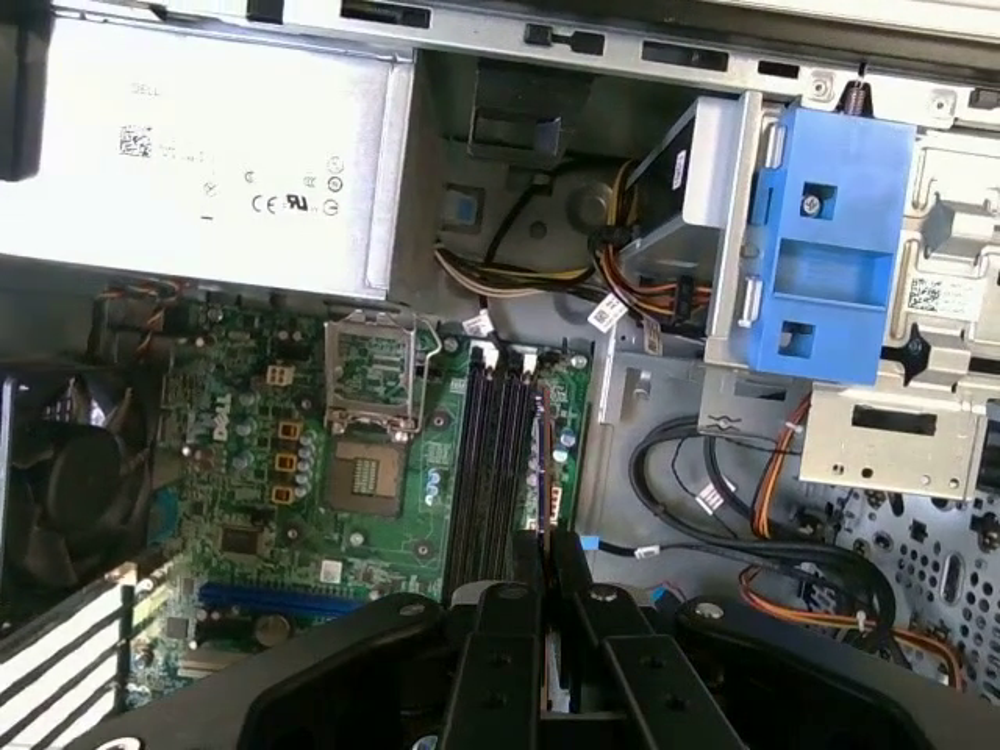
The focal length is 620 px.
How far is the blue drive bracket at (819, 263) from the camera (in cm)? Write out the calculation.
Physical size: about 8.2 cm
Edge pixels: (803, 377), (841, 114)
Apparent size = sqrt((841 - 803)^2 + (377 - 114)^2) = 266 px
Depth = focal length * physical size / apparent size = 620 * 8.2 / 266 = 19.1 cm
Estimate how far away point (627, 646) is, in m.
0.09
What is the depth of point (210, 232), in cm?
20.0
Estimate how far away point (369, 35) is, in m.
0.19
